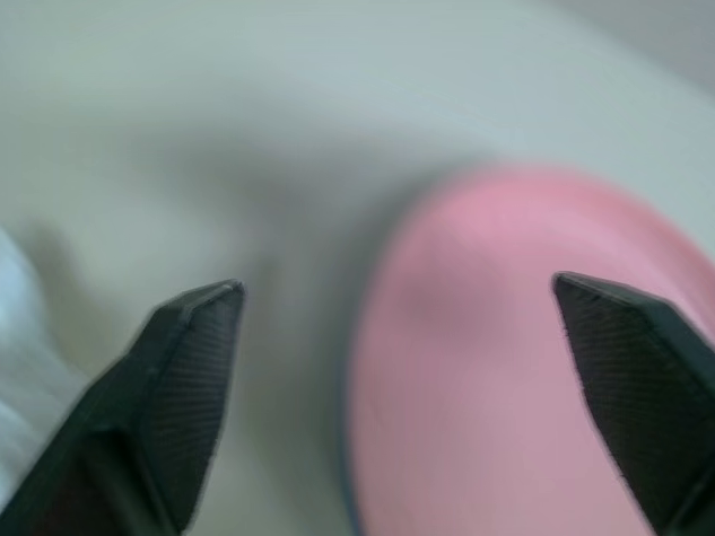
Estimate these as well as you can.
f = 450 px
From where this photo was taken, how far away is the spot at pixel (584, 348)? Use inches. Around 3.5 inches.
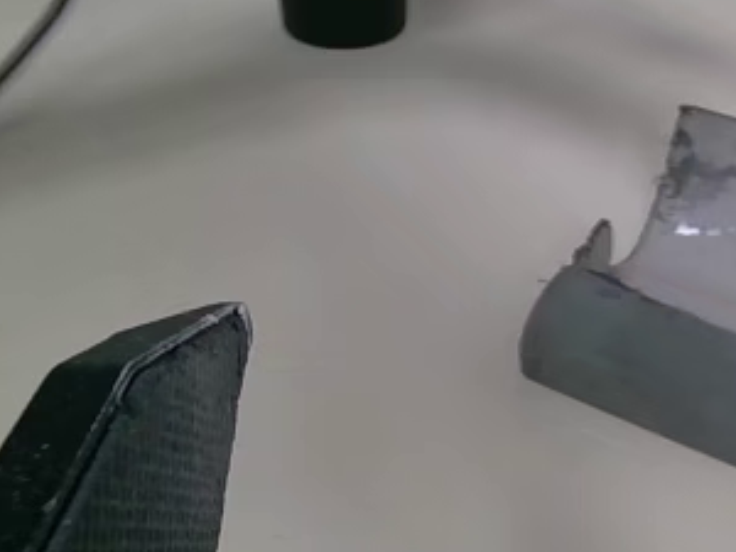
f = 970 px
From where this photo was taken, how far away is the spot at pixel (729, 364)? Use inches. Around 9.0 inches.
